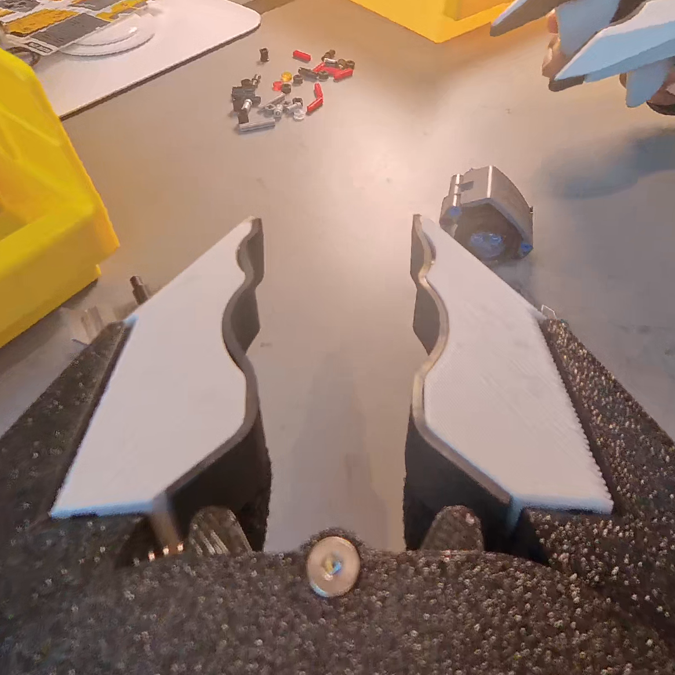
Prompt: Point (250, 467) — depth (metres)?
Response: 0.076 m.

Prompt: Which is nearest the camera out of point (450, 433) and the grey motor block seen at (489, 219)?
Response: Point (450, 433).

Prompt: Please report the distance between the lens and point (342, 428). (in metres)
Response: 0.192 m.

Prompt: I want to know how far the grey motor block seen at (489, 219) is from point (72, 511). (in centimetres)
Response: 19.5 cm.

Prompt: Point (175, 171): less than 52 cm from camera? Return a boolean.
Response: True

